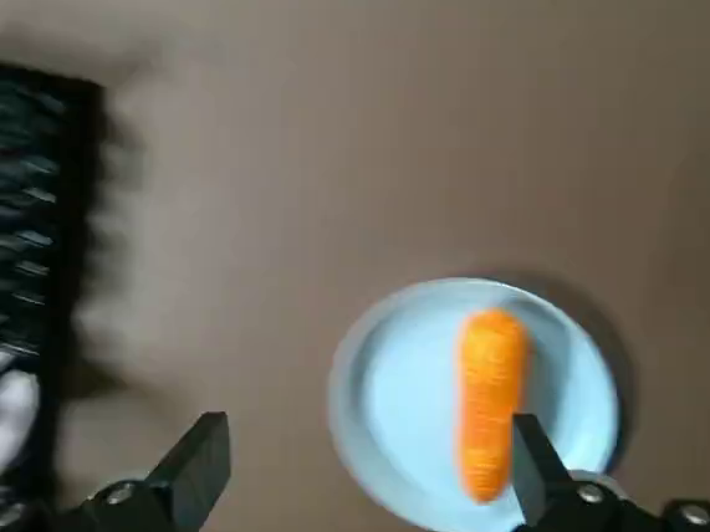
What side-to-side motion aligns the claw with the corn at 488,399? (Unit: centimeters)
It comes to 6.2 cm right.
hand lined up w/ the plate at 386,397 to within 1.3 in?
no
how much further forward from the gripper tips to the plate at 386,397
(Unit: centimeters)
18.1 cm forward.
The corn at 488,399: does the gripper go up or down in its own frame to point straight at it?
It's down.
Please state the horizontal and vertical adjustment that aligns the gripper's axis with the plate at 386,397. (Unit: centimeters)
You'd move 0.2 cm left and 7.2 cm down.
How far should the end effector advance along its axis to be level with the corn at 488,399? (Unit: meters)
Estimated 0.131 m.
